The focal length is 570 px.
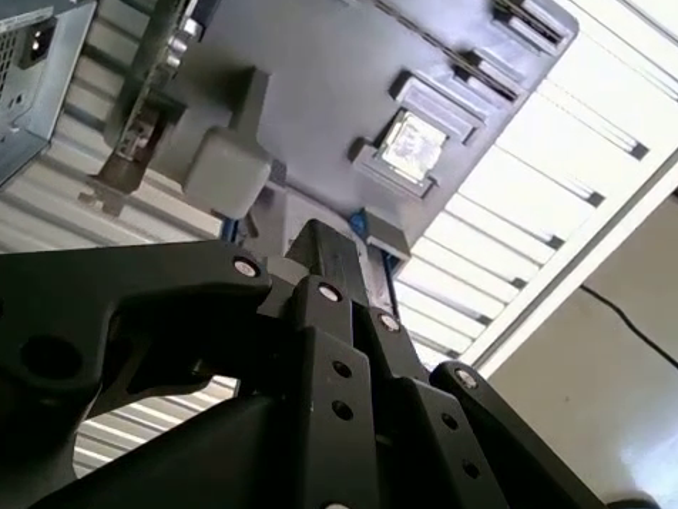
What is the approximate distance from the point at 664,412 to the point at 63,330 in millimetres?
1958

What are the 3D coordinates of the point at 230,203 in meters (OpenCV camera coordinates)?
(-0.044, -0.021, 0.225)

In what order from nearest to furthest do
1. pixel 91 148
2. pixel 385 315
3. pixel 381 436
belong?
pixel 381 436 → pixel 385 315 → pixel 91 148

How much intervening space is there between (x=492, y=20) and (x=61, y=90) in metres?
0.253

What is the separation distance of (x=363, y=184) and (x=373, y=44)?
86mm

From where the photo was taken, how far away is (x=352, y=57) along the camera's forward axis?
1.088 feet

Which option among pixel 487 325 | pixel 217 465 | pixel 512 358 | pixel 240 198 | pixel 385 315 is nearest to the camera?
pixel 217 465

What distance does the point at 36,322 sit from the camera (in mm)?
70

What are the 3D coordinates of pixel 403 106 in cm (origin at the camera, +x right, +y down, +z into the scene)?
(3.9, -8.9, 34.7)

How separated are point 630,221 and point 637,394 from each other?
4.792 ft

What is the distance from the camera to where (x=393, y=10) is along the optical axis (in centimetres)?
31.9

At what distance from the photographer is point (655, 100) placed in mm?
366

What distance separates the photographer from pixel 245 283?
108 millimetres

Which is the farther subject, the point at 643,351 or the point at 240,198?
the point at 643,351

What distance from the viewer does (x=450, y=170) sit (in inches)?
14.62

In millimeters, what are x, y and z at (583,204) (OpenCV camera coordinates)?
(167, -34, 399)

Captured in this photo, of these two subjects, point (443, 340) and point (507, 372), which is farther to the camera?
point (507, 372)

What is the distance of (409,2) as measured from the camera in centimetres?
31.9

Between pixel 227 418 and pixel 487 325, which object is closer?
pixel 227 418

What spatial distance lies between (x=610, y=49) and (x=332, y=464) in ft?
1.164

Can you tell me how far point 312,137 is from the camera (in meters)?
0.354

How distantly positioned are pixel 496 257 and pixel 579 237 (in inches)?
2.32

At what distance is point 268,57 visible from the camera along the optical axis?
1.076ft
